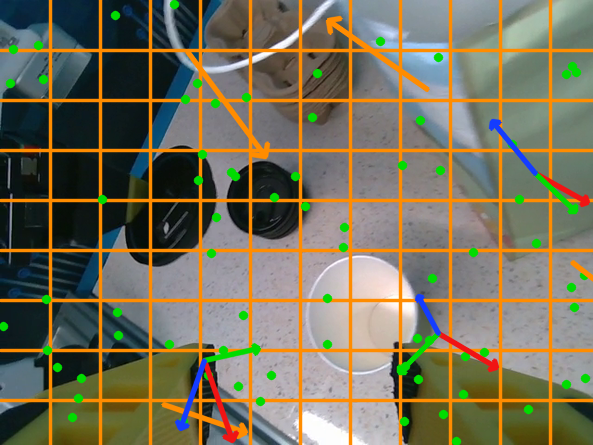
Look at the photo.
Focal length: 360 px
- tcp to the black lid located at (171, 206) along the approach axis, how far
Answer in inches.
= 7.8
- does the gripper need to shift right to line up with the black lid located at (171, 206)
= nope
